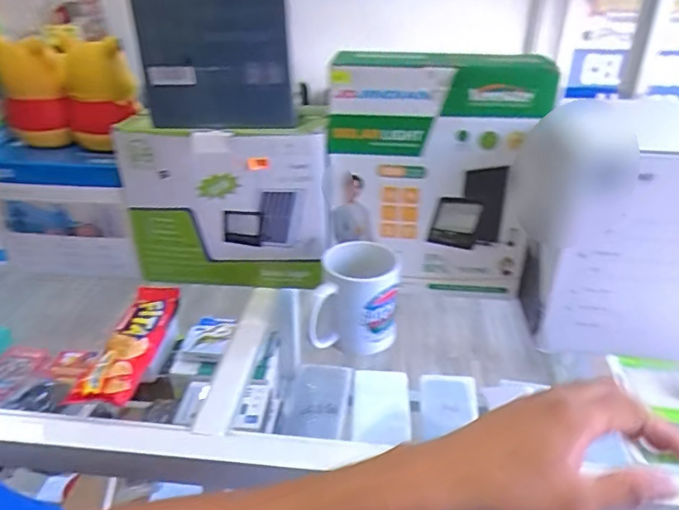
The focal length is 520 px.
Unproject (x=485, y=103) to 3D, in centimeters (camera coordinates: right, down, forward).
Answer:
(14.9, -15.5, 53.1)

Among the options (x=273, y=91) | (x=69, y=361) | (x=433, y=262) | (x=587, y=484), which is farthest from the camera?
(x=69, y=361)

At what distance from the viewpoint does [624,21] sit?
7.915 ft

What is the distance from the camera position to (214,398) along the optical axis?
51.4 centimetres

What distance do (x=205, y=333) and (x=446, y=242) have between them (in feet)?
1.40

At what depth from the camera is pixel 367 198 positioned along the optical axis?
600mm

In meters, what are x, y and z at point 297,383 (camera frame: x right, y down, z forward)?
(-0.072, 0.221, 0.894)

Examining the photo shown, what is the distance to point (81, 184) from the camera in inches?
23.76

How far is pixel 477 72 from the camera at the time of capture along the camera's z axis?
50.9 cm

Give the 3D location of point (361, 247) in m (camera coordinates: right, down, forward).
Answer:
(0.024, -0.008, 0.575)

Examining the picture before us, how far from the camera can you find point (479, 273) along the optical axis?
63.3 centimetres

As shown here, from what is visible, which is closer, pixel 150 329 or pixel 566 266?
pixel 566 266

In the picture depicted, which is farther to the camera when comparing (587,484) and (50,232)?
(50,232)

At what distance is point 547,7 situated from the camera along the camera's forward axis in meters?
2.46

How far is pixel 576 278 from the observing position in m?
0.51

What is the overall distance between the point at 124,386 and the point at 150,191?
0.22m

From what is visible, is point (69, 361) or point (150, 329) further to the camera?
point (69, 361)

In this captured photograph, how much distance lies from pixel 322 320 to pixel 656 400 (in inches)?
12.30

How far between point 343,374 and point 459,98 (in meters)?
0.50

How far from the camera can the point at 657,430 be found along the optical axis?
1.033 feet

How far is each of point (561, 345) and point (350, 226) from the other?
0.880 feet

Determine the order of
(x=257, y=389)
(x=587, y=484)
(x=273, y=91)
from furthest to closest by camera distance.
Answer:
1. (x=257, y=389)
2. (x=273, y=91)
3. (x=587, y=484)

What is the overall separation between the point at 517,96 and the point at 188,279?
1.446 ft
